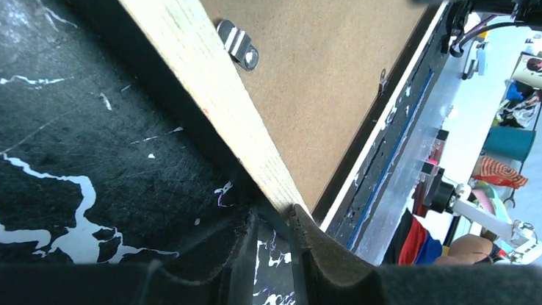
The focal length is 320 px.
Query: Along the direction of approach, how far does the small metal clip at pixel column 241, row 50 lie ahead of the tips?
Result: 0.3in
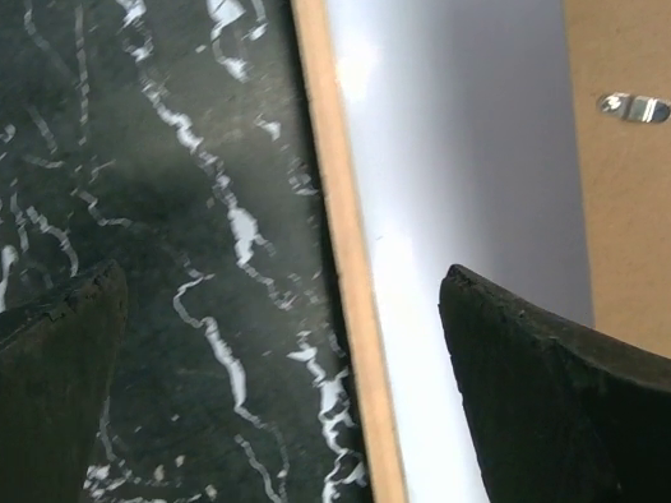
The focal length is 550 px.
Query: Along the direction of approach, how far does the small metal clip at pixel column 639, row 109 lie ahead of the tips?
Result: 2.5in
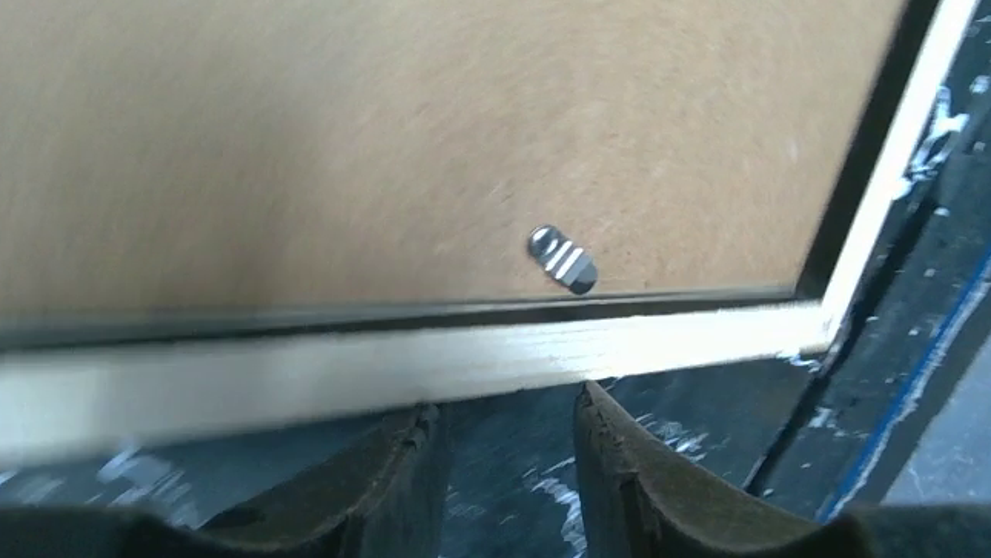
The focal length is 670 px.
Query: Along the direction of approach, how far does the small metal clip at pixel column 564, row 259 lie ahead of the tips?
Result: 1.1in
